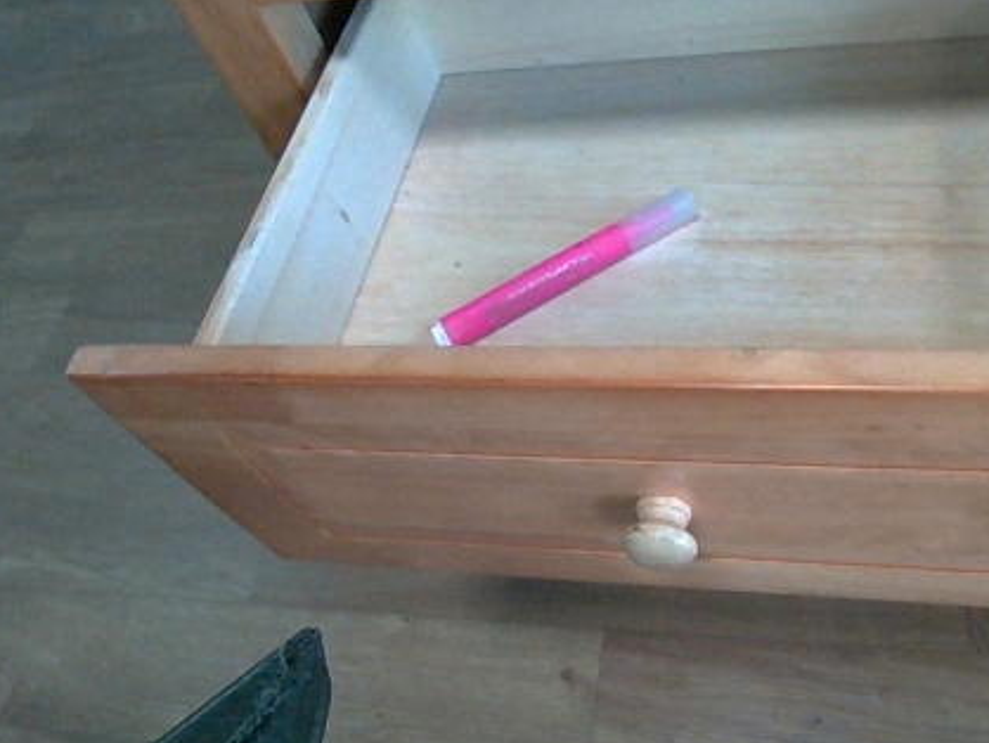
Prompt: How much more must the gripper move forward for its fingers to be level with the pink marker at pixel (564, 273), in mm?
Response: ~323 millimeters

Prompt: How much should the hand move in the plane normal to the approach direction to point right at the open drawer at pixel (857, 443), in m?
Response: 0.059 meters right and 0.064 meters down

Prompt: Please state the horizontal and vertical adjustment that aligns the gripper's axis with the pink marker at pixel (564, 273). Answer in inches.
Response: 1.3 inches left and 2.9 inches down

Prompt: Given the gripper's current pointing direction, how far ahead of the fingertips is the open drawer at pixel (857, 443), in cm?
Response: ~15.6 centimeters

